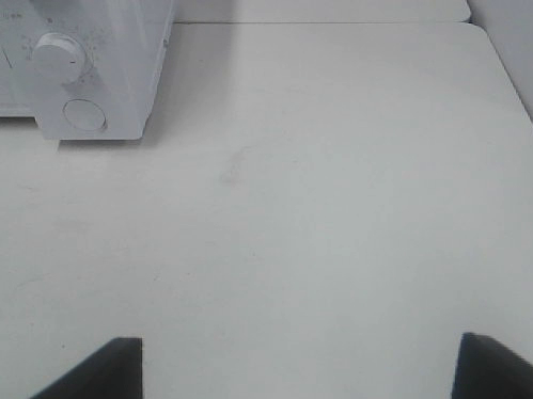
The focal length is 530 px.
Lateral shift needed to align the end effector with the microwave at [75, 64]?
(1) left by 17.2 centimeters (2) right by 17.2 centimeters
1
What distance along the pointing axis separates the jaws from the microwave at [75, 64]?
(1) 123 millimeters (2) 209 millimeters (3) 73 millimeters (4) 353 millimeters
4
